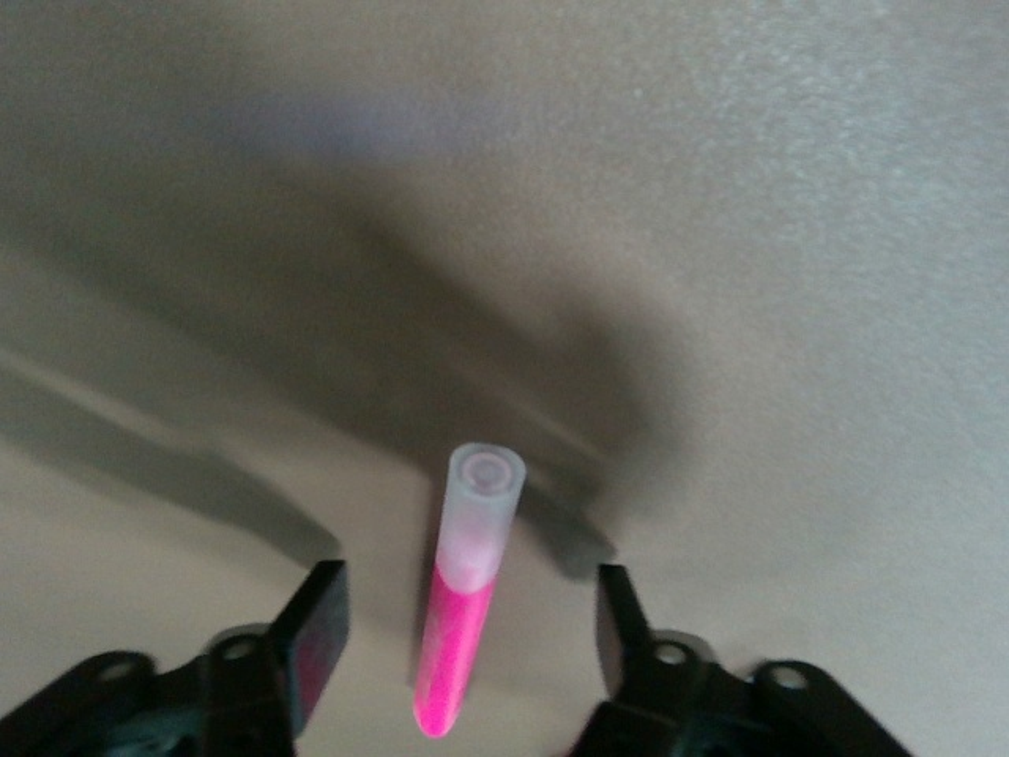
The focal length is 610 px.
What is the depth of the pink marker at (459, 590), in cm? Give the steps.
True span ≈ 1.5 cm
Endpoints: (431, 585), (492, 596)
Span in the image = √((492 - 431)² + (596 - 585)²) = 62 px
Depth = focal length · true span / span in the image = 610 · 1.5 / 62 = 14.8 cm
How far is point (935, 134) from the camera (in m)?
0.082
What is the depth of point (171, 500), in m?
0.146
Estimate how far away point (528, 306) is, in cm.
10.4
